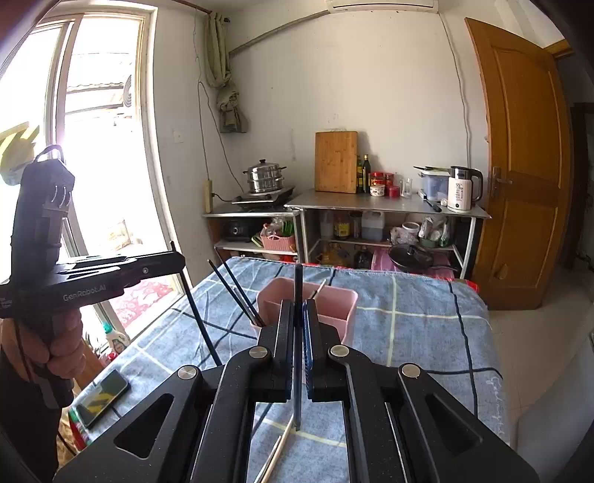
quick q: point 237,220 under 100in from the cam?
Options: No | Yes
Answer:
Yes
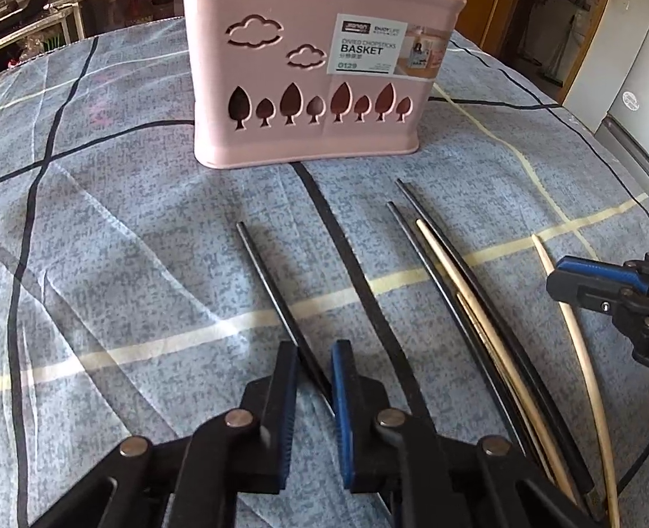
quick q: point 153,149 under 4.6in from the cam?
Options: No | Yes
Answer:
No
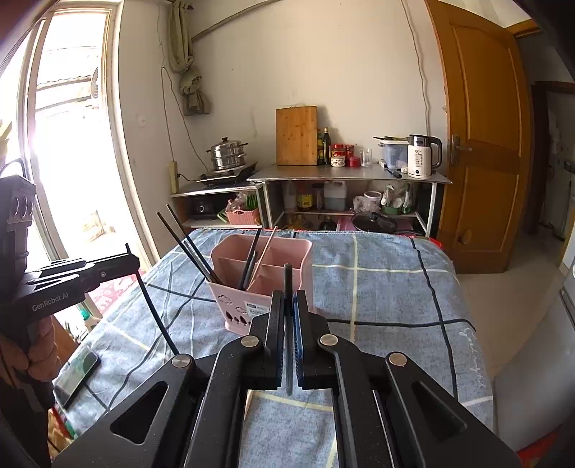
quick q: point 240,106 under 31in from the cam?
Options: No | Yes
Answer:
No
